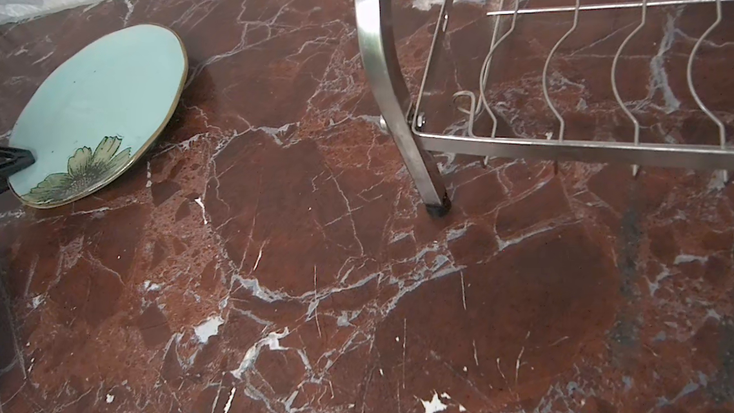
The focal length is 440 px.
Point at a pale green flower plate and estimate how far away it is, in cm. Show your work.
Position in the image: (99, 106)
Edges: (8, 181), (185, 50)
Apparent span = √((185 - 8)² + (181 - 50)²) = 220 px
Real span ≈ 19.9 cm
Depth = focal length · real span / apparent span = 440 · 19.9 / 220 = 39.8 cm
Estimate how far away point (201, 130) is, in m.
0.39
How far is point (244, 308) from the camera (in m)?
0.29
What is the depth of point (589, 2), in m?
0.32
